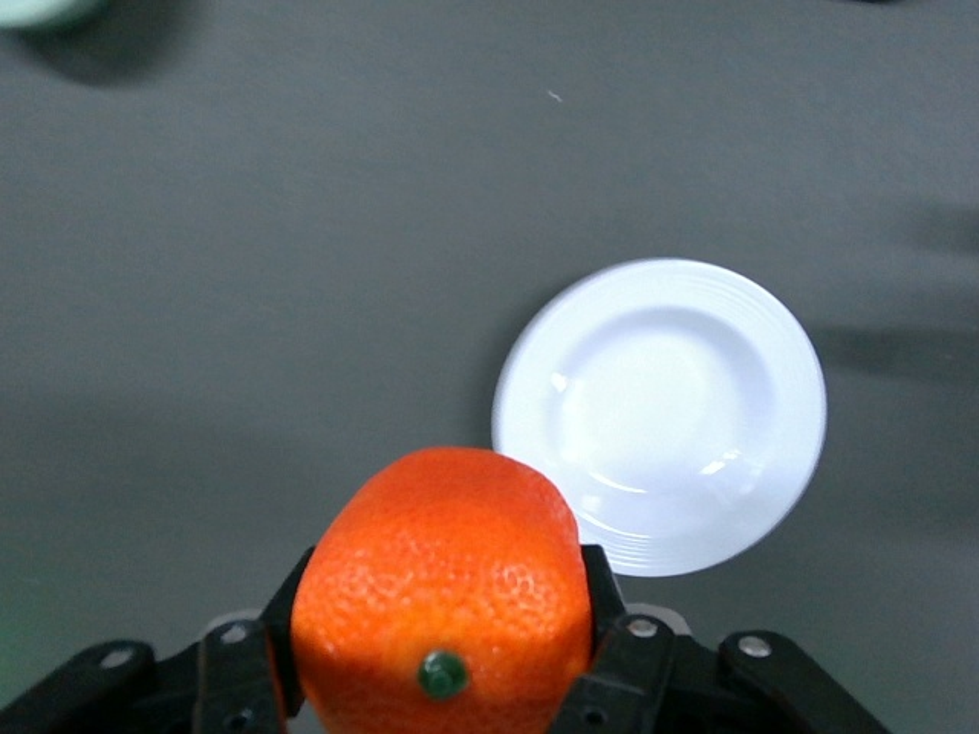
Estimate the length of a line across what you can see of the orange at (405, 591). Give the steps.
Physical size ≈ 6.1 cm
Opposite edges: (297, 591), (586, 591)
Size in the image = 586 - 297 = 289 px
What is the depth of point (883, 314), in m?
0.42
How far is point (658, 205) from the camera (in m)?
0.40
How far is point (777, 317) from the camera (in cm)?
38.6
